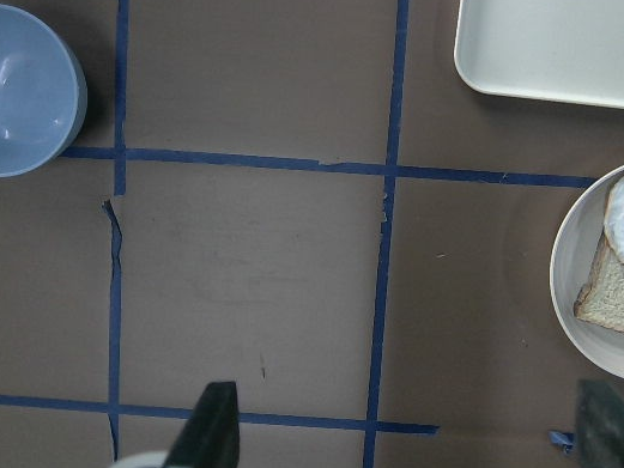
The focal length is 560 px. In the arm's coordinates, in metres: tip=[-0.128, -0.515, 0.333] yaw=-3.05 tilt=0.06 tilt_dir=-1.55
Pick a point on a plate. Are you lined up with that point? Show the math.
Plate: at (565, 254)
Going straight down, the gripper lands at: (374, 239)
Offset right in the picture ≈ 0.165 m
Offset up in the picture ≈ -0.014 m
Picture right, in the arm's axes = (cos(yaw), sin(yaw)) = (cos(-3.05), sin(-3.05)) = (-0.996, -0.091)
Picture up, in the arm's axes = (-sin(yaw), cos(yaw)) = (0.091, -0.996)
Move = offset right * picture right + offset up * picture up = 0.165 * (-0.996, -0.091) + (-0.014) * (0.091, -0.996) = (-0.166, -0.001) m
Target = tip + move = (-0.128, -0.515) + (-0.166, -0.001) = (-0.294, -0.516) m
Length of the move = sqrt((-0.166)^2 + (-0.001)^2) = 0.166 m
Lined up (within 0.02 m)? 0.166 >= 0.02, so no
